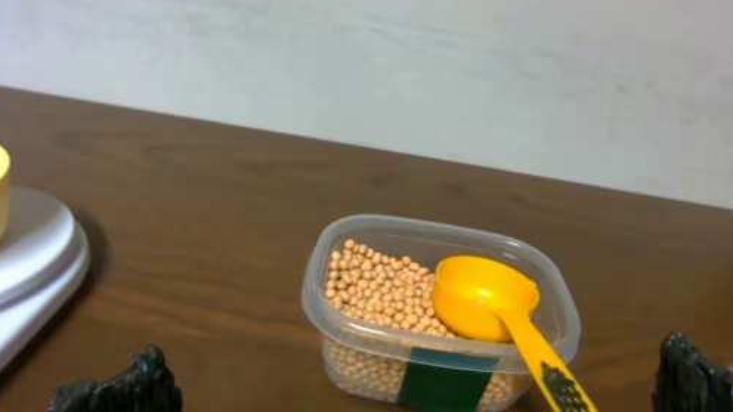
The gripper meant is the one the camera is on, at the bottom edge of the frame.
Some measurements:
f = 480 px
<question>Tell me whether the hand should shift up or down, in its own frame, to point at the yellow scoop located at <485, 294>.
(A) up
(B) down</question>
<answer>B</answer>
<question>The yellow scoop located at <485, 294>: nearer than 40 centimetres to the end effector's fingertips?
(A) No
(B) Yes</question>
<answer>B</answer>
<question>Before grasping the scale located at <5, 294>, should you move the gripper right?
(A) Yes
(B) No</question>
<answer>B</answer>
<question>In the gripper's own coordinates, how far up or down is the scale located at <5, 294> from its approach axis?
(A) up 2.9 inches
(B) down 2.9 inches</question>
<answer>B</answer>
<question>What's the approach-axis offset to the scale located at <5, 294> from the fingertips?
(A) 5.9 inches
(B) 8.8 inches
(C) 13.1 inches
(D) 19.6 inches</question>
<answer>A</answer>
